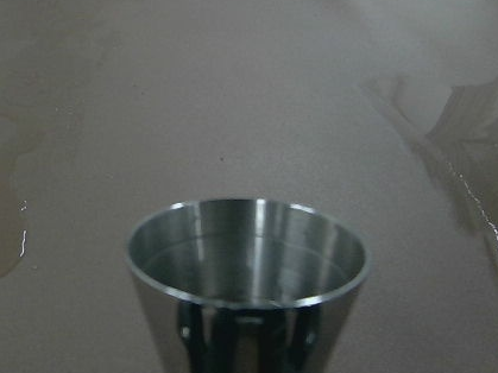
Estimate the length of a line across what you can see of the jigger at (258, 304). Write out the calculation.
Real size: about 6.6 cm
Endpoints: (142, 304), (350, 304)
Size in the image = 350 - 142 = 208 px
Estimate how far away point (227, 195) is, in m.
0.313
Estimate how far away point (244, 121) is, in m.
0.371
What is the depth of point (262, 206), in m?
0.209
